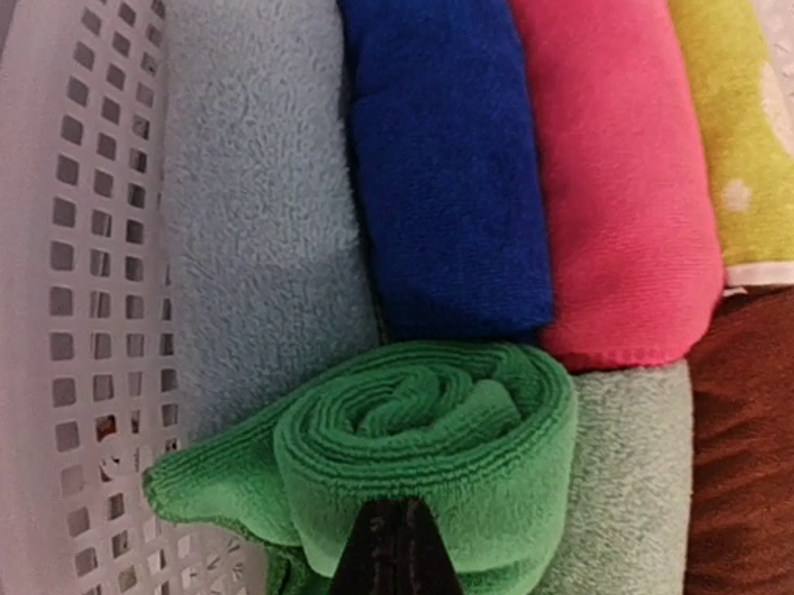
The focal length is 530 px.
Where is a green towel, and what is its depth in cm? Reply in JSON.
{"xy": [463, 428], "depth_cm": 10.1}
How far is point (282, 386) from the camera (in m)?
0.127
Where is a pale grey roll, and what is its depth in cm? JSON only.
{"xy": [271, 291], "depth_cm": 13.1}
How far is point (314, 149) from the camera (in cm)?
13.9
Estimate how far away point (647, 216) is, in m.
0.133
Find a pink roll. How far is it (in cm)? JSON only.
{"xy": [636, 256], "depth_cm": 13.3}
